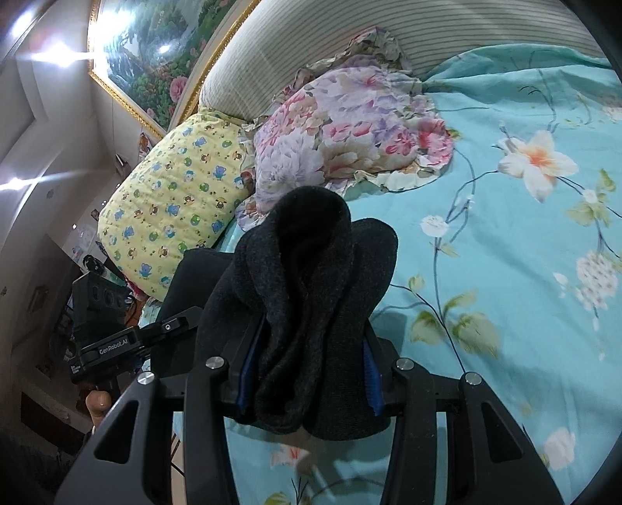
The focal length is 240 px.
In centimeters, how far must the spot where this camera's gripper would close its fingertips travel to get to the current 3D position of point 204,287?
13.3

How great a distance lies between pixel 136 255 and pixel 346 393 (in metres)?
0.586

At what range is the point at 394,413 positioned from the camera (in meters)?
0.065

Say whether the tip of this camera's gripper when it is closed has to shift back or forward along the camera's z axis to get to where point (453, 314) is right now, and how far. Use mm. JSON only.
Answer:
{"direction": "forward", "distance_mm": 34}

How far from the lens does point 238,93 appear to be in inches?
19.01

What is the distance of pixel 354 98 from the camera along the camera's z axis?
0.314m

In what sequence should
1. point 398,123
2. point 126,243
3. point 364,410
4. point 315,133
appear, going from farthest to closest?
point 126,243 > point 315,133 > point 398,123 > point 364,410

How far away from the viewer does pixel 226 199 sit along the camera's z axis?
1.807ft

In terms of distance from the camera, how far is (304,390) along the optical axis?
8.8 cm

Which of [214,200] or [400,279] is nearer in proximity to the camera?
[400,279]

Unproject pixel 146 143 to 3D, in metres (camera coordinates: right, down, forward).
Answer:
(-1.221, -0.840, 1.343)

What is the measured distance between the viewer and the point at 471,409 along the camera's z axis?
0.051 metres

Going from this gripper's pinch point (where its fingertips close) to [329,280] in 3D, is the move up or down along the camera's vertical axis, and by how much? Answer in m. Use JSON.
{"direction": "up", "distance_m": 0.026}

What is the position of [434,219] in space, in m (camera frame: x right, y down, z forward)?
(0.136, -0.040, 0.234)

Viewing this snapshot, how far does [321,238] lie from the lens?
0.363 feet

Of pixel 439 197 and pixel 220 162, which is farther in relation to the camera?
pixel 220 162

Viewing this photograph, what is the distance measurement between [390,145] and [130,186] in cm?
66.0

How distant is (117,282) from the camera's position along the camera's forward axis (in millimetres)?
2094

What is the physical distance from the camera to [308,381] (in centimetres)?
9.0

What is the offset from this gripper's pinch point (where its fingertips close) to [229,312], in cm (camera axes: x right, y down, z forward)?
(-4.7, -0.4, 0.1)

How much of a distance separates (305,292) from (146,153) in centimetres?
207.5

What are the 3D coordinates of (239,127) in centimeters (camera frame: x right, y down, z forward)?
(-19.1, -35.0, 57.0)

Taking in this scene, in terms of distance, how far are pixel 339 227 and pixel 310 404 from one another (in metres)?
0.082

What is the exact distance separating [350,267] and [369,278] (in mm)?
11

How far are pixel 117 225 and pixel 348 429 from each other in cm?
67.8

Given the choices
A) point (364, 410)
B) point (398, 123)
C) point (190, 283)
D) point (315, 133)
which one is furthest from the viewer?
point (315, 133)

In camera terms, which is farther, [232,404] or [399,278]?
[399,278]
